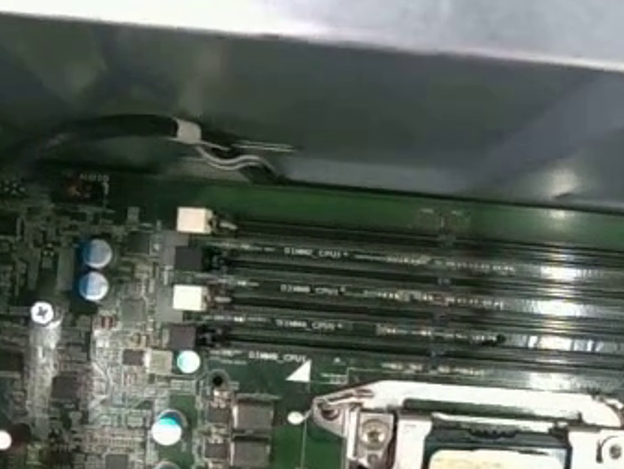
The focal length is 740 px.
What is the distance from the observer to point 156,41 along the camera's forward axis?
0.111 metres

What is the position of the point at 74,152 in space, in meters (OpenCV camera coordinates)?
(-0.061, -0.021, 0.189)

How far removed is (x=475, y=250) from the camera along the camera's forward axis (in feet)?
0.689

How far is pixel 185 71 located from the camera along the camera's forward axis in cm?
12.5

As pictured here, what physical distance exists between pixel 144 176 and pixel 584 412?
0.142 meters

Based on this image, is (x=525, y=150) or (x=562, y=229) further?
(x=562, y=229)

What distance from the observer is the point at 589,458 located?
0.664ft

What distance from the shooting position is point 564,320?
21.0 cm

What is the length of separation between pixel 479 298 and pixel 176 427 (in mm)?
92

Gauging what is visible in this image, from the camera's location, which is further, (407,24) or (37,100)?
(37,100)

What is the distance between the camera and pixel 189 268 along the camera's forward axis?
0.617 feet

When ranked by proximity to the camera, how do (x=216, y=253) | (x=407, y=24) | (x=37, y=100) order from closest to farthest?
(x=407, y=24)
(x=37, y=100)
(x=216, y=253)

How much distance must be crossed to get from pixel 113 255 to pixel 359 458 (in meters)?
0.088

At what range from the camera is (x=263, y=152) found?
0.602 ft

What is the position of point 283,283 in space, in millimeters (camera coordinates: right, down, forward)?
(-8, 14, 206)

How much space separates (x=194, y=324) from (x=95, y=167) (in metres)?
0.054

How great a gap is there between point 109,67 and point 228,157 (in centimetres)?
6.3

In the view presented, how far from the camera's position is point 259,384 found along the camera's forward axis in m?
0.205

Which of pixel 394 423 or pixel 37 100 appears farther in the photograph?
pixel 394 423

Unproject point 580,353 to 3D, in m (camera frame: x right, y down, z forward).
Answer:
(0.078, 0.034, 0.210)

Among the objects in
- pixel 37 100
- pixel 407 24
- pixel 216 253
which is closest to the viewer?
pixel 407 24

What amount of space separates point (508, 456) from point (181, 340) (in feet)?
0.314

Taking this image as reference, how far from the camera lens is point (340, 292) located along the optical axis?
207mm
